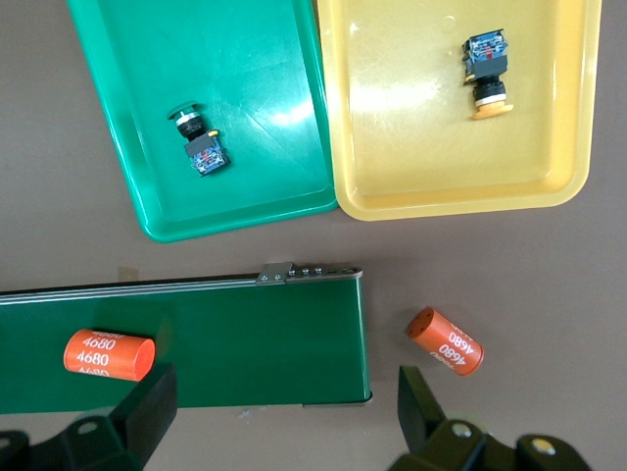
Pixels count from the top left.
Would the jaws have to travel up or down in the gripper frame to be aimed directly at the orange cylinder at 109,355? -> down
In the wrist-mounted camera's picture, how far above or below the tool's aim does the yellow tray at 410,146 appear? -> up: 5.1 inches
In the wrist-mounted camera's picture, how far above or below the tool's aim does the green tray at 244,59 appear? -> up: 8.9 inches
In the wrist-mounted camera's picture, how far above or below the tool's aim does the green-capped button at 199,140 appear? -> up: 5.3 inches
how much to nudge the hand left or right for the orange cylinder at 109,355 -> left: 8.6 inches
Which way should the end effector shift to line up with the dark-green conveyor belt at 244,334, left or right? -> left
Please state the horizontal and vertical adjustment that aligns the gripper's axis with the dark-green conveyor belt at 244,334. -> left: 2.7 inches / down: 3.1 inches
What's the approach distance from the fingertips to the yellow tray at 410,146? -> about 10.9 inches
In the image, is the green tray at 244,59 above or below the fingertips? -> above
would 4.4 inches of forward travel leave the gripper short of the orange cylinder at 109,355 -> yes
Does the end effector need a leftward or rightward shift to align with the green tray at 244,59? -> left
